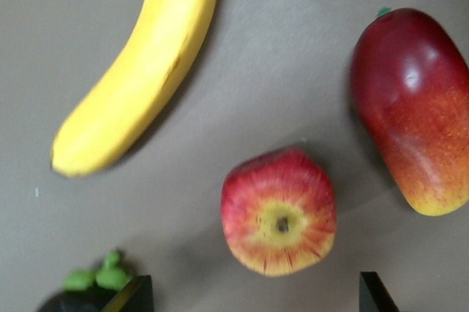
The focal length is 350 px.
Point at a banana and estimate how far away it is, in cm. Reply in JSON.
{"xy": [131, 93], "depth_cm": 18.9}
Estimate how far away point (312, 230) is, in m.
0.182
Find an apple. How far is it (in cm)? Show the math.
Location: (278, 204)
Endpoints: (224, 232), (334, 193)
Size in the image = √((334 − 224)² + (232 − 193)²) = 117 px
Physical size ≈ 6.1 cm
Distance = focal length × physical size / size in the image = 350 × 6.1 / 117 = 18.2 cm
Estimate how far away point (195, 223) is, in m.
0.241
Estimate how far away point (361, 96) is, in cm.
19.2
